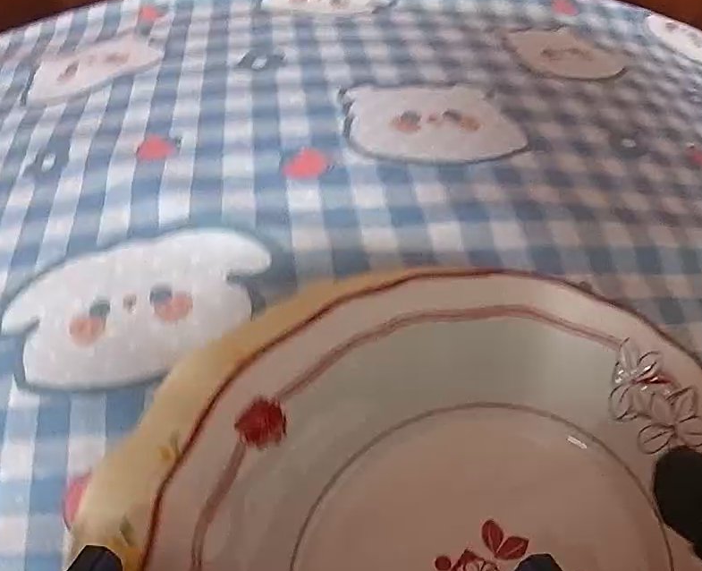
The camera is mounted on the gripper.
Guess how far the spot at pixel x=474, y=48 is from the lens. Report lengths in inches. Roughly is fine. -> 14 in.
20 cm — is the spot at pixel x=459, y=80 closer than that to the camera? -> No.
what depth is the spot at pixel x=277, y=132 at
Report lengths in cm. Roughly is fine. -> 28 cm.
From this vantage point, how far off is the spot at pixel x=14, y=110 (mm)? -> 308 mm.
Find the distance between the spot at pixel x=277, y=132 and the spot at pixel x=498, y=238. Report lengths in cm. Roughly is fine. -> 13 cm.
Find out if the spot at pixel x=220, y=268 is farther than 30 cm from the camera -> No.
